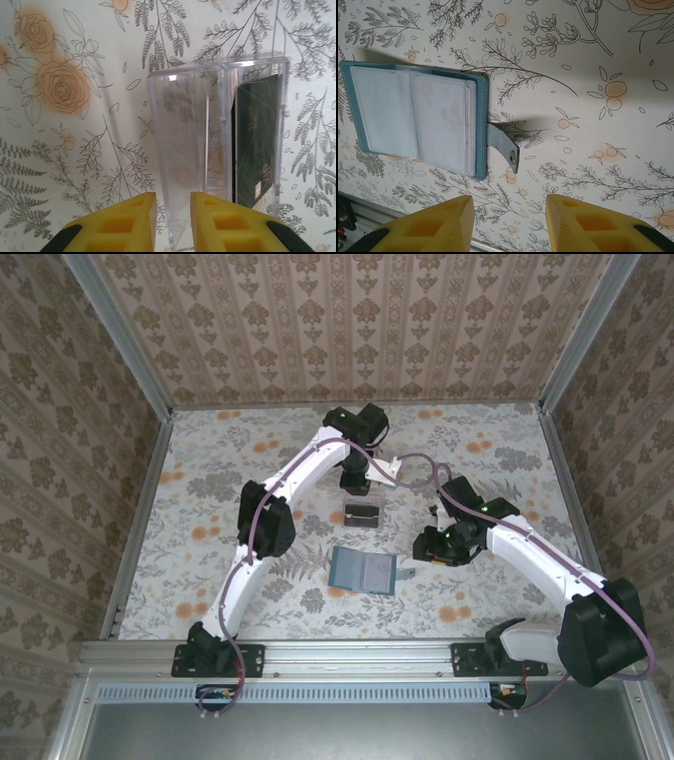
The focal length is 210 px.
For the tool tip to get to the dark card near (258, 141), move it two inches right, zero inches up and two inches forward.
